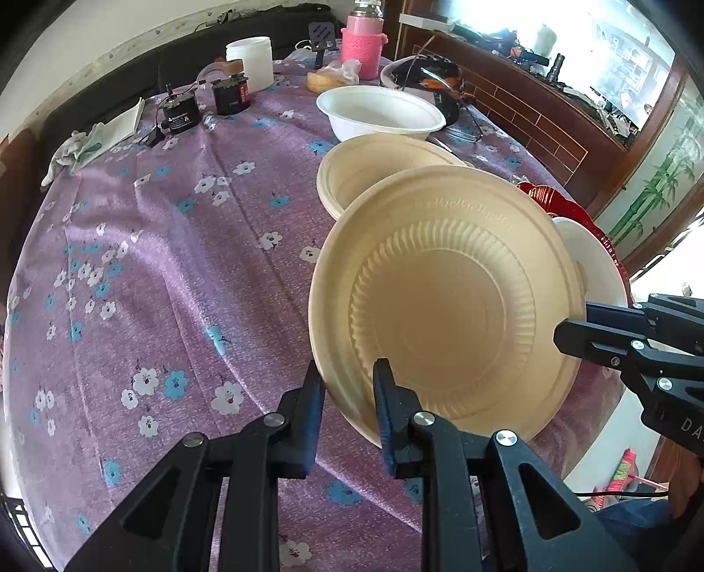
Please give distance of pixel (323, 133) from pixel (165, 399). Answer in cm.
~33.4cm.
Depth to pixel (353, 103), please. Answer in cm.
~29.3cm.
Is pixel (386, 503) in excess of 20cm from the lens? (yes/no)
No.
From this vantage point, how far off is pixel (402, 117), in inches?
~12.0in.
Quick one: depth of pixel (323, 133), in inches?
~11.8in.
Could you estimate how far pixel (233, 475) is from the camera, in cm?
~5.2cm.
